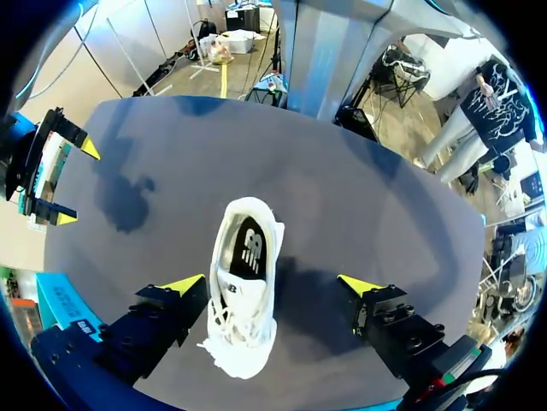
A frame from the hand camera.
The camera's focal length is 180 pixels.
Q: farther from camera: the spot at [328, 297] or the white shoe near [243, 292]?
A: The spot at [328, 297]
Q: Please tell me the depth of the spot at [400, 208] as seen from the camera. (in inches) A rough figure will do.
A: 12 inches
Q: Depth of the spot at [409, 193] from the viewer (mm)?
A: 321 millimetres
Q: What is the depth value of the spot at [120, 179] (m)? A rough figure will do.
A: 0.32 metres
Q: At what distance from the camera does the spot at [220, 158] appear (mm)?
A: 329 millimetres
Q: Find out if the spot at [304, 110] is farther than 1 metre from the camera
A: No
